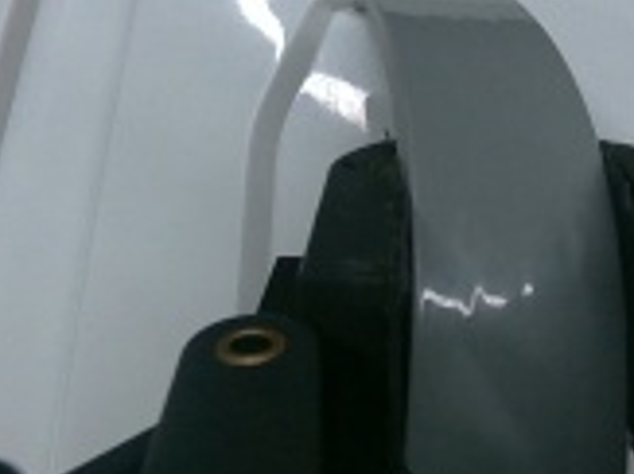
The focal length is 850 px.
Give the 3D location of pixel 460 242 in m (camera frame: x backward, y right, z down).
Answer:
(-0.086, 0.015, 0.001)

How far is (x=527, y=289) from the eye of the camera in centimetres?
8.5

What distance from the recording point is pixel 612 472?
0.08 metres

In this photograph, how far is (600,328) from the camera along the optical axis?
84mm

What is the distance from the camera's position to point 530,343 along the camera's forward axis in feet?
0.27

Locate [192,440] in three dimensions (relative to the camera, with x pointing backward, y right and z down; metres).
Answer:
(-0.063, -0.008, 0.014)

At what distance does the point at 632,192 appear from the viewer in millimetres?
89

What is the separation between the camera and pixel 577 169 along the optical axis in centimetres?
9.0

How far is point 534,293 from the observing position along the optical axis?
85 mm

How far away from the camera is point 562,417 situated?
0.08 meters

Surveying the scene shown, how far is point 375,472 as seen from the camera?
3.14 inches

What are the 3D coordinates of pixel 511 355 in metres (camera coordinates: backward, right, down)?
(-0.083, 0.019, 0.012)
